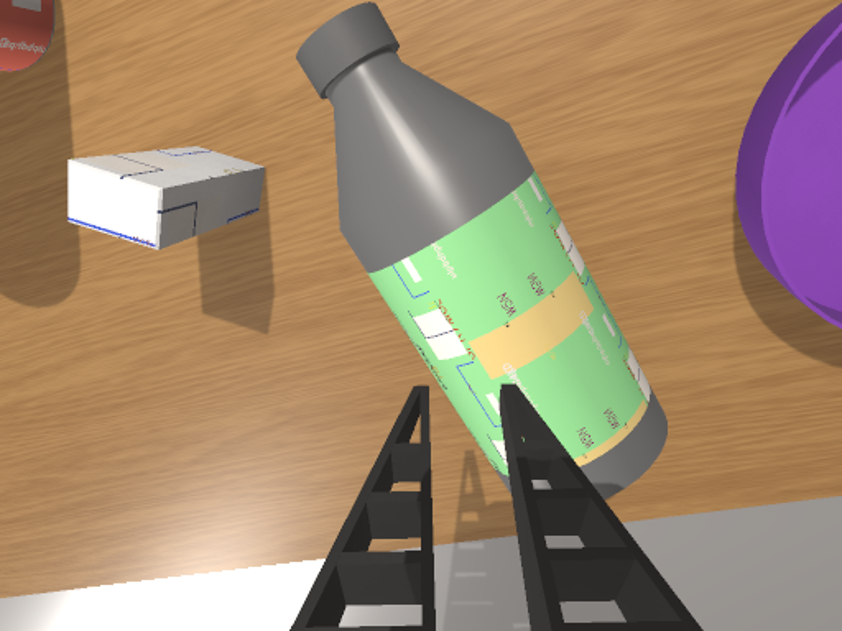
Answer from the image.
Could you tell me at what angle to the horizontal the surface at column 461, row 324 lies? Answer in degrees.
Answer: roughly 11 deg
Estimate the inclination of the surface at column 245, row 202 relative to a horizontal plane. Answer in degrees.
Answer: roughly 90 deg
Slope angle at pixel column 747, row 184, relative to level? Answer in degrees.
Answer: roughly 86 deg
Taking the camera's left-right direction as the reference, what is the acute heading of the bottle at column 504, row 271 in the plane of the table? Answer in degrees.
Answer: roughly 58 deg
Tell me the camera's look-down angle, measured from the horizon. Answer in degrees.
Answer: roughly 67 deg
